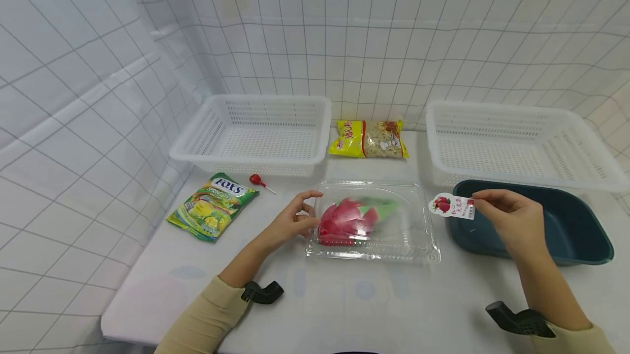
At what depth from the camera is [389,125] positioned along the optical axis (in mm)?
637

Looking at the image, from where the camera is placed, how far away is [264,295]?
0.38m

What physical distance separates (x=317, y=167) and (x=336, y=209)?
0.632 ft

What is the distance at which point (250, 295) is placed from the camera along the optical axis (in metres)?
0.38

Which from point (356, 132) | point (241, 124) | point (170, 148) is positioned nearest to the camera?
point (170, 148)

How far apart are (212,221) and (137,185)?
5.90 inches

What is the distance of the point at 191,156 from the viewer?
0.57 meters

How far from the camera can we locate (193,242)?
1.572 ft

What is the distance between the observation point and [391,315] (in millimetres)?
401

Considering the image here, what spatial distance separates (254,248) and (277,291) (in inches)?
3.46

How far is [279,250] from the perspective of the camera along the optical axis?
47.3 cm

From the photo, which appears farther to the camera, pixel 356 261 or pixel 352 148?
pixel 352 148

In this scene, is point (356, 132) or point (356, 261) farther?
point (356, 132)

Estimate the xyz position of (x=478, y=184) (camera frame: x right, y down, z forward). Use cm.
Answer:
(32.2, 1.6, 49.6)

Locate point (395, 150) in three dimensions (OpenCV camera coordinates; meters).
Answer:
(0.181, -0.077, 0.600)

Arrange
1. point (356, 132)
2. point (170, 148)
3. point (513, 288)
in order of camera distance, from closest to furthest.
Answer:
1. point (513, 288)
2. point (170, 148)
3. point (356, 132)

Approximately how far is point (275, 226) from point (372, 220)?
6.92 inches

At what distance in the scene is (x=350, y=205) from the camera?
43.5 cm

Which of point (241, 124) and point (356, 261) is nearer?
point (356, 261)

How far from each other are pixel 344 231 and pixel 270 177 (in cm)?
26.1

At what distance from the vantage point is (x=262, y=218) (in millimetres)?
523

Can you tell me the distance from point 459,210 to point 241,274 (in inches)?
14.88

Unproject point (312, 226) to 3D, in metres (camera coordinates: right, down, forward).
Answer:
(-0.021, 0.091, 0.396)
